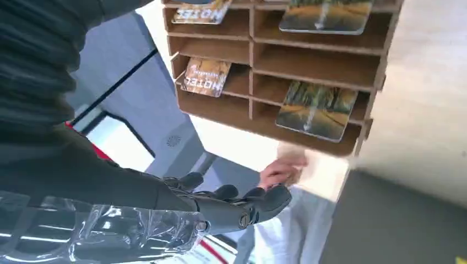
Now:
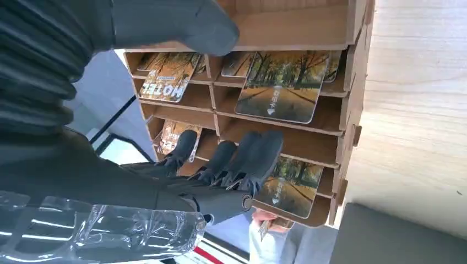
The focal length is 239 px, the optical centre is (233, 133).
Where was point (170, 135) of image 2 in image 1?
[195, 72]
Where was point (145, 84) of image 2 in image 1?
[179, 11]
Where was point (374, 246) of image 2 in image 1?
[374, 208]
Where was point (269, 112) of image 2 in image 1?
[317, 26]
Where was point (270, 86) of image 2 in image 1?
[318, 4]
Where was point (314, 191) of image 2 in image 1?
[346, 117]
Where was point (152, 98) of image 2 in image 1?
[189, 21]
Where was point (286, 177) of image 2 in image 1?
[318, 106]
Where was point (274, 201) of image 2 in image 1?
[305, 127]
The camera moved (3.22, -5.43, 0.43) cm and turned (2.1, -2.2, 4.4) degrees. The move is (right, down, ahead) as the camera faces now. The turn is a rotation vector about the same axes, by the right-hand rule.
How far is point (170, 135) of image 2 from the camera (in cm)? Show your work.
In image 1: (195, 72)
Lens distortion: small
Corrected for the turn = (195, 72) rotated by (-2.1, 2.2, -4.4) degrees = (200, 84)
Parallax in y = 84 - 135 = -51 px
Pixels from centre = 84 - 133 = -49 px
Depth = (focal length · move down - pixels from centre · move ahead) / parallax = (239 · (-5.43) - (-49) · 0.43) / (-51) = (-1297.77 - (-21.07)) / (-51) = -1276.7 / (-51) = 25.0 cm
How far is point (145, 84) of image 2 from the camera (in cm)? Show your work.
In image 1: (179, 11)
Lens distortion: small
Corrected for the turn = (179, 11) rotated by (-2.1, 2.2, -4.4) degrees = (181, 27)
Parallax in y = 27 - 84 = -57 px
Pixels from centre = 27 - 133 = -106 px
Depth = (focal length · move down - pixels from centre · move ahead) / parallax = (239 · (-5.43) - (-106) · 0.43) / (-57) = (-1297.77 - (-45.58)) / (-57) = -1252.19 / (-57) = 22.0 cm
